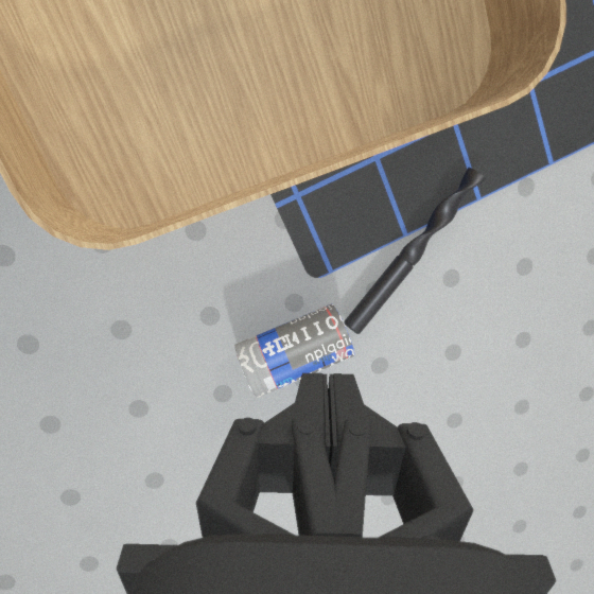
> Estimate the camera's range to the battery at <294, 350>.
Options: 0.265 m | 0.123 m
0.265 m
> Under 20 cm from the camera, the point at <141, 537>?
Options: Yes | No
No
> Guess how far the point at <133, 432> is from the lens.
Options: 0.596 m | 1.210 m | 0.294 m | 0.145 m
0.294 m
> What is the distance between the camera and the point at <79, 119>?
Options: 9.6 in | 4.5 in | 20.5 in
9.6 in
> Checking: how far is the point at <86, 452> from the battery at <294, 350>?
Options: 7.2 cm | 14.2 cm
14.2 cm
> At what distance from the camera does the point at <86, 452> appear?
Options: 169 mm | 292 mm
292 mm
